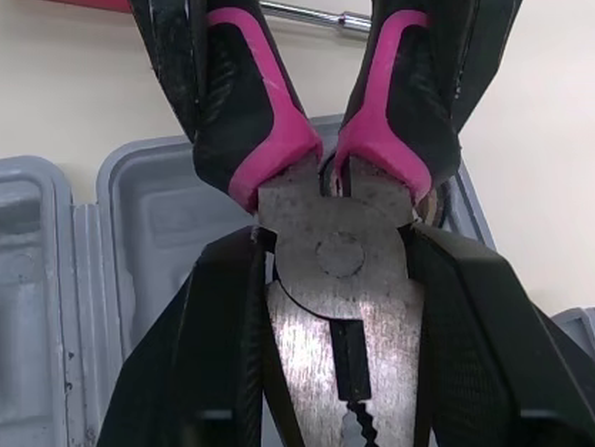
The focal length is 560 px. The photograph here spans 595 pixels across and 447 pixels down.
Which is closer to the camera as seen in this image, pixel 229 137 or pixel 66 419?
pixel 229 137

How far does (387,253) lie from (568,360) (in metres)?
0.03

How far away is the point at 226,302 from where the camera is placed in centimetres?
6.9

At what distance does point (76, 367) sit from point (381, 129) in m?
0.11

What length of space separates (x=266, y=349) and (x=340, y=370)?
0.01 meters

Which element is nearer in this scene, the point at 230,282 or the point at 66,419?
the point at 230,282

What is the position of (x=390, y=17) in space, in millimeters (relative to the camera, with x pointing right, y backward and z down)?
(18, -105, -39)

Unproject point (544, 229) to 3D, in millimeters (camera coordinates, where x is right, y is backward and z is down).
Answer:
(84, -191, 2)

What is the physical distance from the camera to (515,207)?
0.633 feet

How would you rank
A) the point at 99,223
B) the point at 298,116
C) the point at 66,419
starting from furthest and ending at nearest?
the point at 99,223 → the point at 66,419 → the point at 298,116

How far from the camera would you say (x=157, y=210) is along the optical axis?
176 mm

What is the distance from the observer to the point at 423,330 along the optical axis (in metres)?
0.08

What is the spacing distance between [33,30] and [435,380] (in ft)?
0.65

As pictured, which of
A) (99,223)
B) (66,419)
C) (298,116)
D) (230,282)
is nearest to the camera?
(230,282)

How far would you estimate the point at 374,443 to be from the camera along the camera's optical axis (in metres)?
0.07

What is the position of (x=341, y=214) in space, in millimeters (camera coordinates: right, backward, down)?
(7, -87, -1)

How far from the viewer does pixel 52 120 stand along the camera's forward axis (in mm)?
190

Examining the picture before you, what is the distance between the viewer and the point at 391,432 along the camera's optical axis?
0.252 feet

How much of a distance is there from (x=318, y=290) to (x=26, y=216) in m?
0.12

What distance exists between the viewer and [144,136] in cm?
19.1

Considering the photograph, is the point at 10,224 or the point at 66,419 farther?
the point at 10,224

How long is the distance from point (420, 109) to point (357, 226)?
25mm

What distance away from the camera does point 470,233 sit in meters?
0.18
